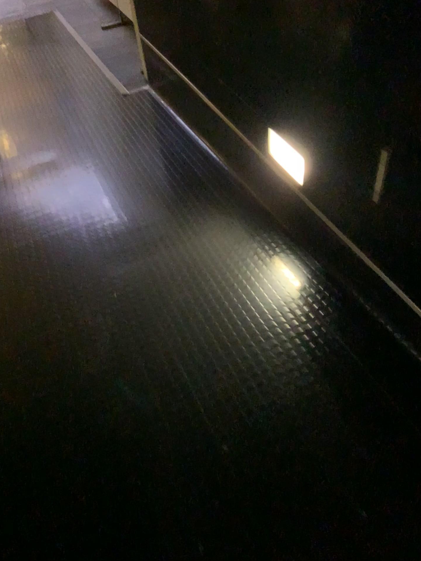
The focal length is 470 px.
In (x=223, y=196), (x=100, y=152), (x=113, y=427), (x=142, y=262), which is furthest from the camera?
(x=100, y=152)

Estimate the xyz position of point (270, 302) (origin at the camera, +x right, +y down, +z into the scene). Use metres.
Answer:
(0.21, 0.08, 1.68)

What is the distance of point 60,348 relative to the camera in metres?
1.63

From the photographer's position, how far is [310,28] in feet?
4.21

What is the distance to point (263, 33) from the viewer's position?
1.53 metres

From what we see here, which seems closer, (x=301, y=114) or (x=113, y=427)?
(x=113, y=427)

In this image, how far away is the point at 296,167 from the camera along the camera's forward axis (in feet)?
5.68

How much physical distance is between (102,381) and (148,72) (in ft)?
7.62

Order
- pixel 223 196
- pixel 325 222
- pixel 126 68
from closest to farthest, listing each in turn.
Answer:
pixel 325 222 < pixel 223 196 < pixel 126 68

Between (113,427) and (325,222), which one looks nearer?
(113,427)

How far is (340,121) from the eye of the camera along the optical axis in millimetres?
1338

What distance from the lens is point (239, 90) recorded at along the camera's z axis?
1889 millimetres

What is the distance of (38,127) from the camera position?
2.95 m

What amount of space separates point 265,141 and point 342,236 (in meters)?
0.56

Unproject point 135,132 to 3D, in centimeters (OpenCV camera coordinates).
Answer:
(-44, -87, 276)

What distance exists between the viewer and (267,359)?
1.50 metres

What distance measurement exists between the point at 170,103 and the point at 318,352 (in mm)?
1961

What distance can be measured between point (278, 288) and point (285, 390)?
0.43 meters

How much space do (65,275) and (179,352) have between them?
2.15 ft

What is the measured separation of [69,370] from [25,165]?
1538 millimetres

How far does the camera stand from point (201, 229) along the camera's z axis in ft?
6.63

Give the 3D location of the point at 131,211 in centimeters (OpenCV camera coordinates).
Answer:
(-37, -32, 219)
